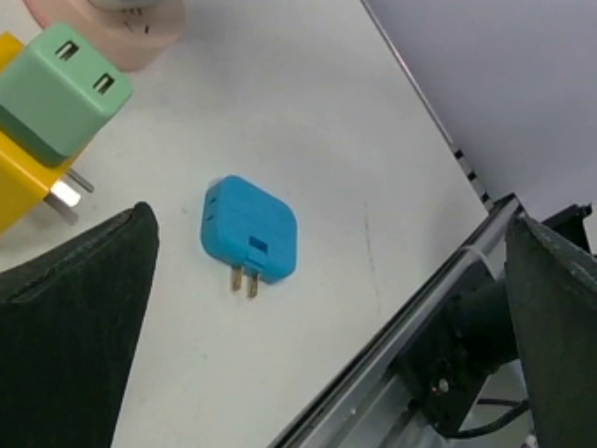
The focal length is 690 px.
depth to the blue plug at (247, 230) (millimetres)	419
distance, fingertips to the round pink power strip at (132, 37) (millimetres)	301
lateral correction for the blue plug at (247, 230) (millimetres)	62 left
